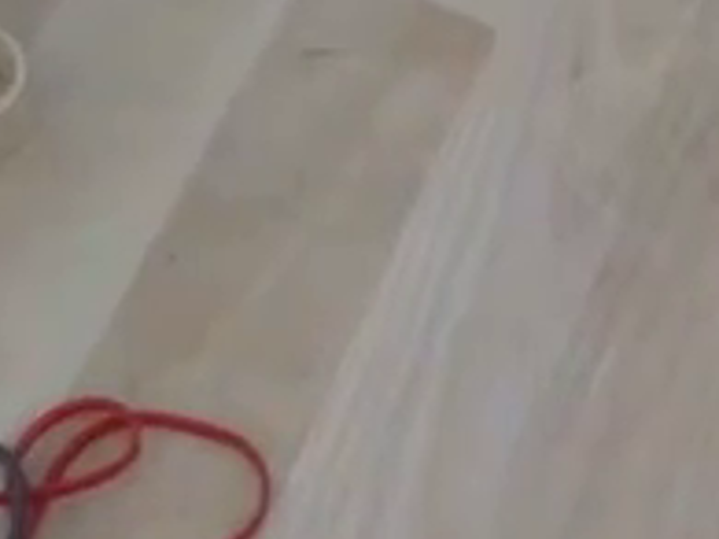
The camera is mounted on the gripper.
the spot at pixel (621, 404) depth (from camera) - 27.0 centimeters
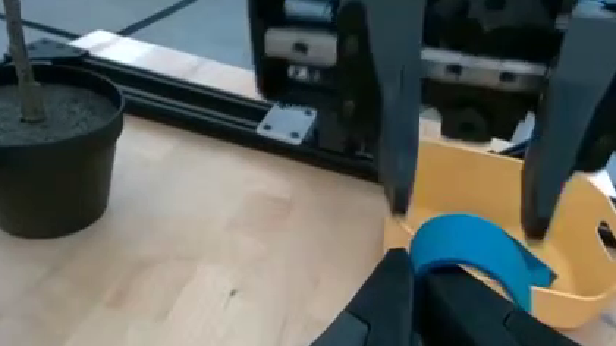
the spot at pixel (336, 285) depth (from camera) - 38.6 centimeters
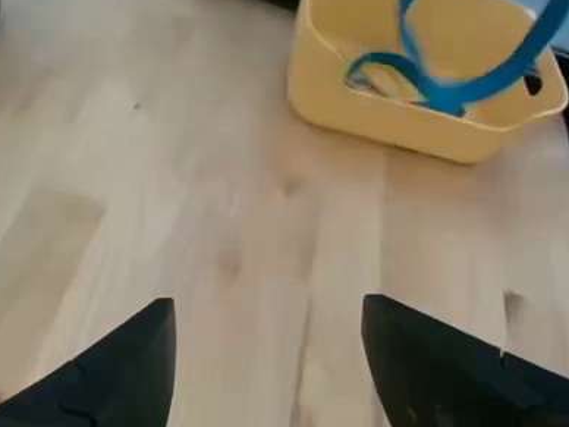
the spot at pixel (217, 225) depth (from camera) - 31.4 centimeters
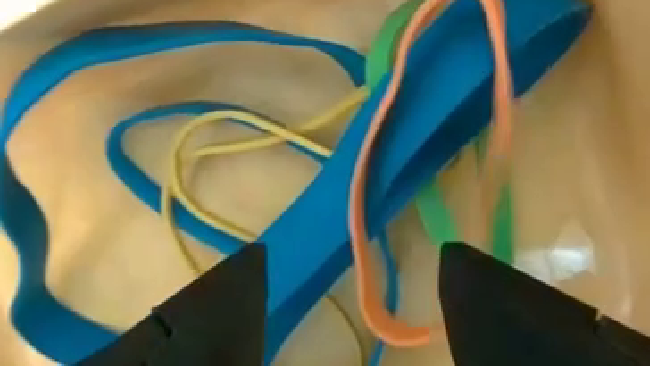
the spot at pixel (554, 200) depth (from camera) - 13.9 centimeters
